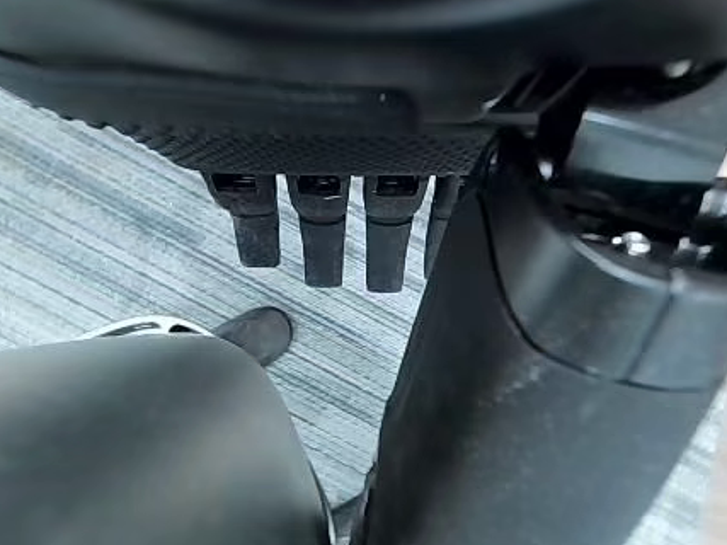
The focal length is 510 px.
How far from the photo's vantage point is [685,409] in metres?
0.069

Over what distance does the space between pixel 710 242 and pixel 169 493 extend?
9.7 centimetres

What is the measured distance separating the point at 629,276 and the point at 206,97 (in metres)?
0.054

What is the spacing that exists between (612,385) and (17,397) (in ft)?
0.309

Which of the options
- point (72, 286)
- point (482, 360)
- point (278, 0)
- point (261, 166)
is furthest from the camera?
point (72, 286)

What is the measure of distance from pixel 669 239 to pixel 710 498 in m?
0.652

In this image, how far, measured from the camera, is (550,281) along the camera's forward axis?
6.2 centimetres

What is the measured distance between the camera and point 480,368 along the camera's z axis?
0.072 m

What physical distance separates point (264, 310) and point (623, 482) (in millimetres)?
544

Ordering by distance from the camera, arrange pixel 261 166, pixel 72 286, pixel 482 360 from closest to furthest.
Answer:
pixel 482 360, pixel 261 166, pixel 72 286

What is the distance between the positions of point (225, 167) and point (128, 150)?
59.6 cm

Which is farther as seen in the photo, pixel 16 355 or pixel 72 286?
pixel 72 286

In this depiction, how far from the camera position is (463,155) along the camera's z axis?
0.088 metres

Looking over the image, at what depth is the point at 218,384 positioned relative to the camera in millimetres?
125

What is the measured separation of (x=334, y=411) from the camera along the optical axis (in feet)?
1.978

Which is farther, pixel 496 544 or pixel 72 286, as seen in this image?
pixel 72 286

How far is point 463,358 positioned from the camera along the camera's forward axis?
0.074m

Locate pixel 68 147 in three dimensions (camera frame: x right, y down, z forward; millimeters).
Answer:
(-347, -148, 609)

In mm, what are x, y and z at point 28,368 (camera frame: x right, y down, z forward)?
(-63, 18, 97)

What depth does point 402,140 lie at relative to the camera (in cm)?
8.2

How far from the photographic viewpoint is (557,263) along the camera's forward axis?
2.38 inches

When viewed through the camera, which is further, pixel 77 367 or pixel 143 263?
pixel 143 263

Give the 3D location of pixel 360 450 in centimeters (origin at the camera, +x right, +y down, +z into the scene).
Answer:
(-0.4, 20.6, 60.1)
